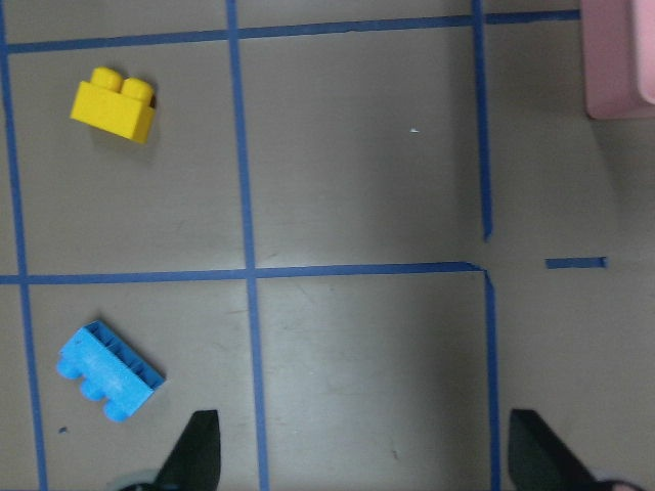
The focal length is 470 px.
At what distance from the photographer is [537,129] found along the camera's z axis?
465 mm

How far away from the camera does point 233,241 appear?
19.10 inches

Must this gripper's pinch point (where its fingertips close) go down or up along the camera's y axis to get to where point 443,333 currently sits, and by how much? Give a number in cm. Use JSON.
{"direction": "down", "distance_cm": 3.0}

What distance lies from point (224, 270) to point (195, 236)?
45 millimetres

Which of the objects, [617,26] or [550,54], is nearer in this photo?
[617,26]

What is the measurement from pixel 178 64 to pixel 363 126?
19.6 cm

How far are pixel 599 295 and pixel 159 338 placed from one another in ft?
1.474

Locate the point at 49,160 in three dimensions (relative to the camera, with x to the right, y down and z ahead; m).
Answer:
(-0.289, -0.090, 0.489)

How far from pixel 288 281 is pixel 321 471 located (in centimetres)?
20.2

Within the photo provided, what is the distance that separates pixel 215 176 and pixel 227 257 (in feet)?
0.273

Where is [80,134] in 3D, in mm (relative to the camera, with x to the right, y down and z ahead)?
(-256, -116, 485)

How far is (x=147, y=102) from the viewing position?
464 millimetres

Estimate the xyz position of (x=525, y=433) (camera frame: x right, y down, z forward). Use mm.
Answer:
(55, 52, 132)

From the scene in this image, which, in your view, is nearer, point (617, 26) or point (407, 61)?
point (617, 26)

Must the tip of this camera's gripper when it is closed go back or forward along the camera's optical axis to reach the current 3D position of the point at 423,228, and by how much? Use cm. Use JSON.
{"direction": "forward", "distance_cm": 31.6}

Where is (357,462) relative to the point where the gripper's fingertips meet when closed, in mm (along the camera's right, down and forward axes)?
(16, 167, 334)

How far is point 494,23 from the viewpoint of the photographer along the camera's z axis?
0.460 meters

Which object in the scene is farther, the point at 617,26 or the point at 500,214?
the point at 500,214

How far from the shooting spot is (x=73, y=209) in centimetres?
49.1

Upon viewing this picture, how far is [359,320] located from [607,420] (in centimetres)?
27.1

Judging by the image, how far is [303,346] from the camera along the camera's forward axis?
1.603 ft

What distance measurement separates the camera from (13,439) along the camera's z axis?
0.510m

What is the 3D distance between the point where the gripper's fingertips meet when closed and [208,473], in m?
0.055

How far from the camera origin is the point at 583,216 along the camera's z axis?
0.468 meters

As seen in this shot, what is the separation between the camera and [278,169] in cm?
47.8
